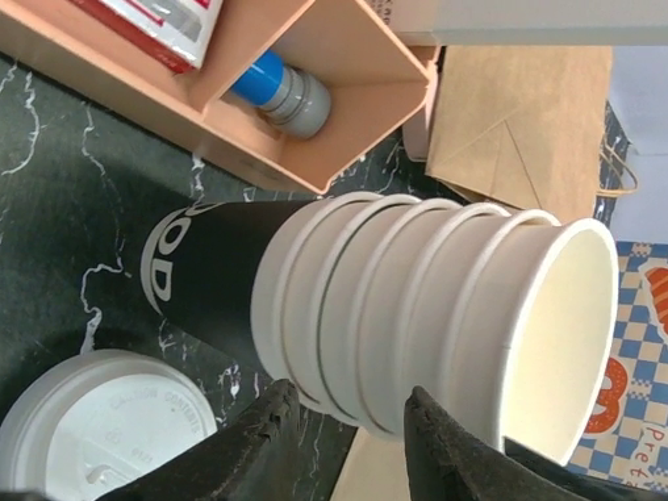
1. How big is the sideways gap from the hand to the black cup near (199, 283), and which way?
60 millimetres to the left.
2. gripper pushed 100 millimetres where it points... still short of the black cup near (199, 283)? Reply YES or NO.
NO.
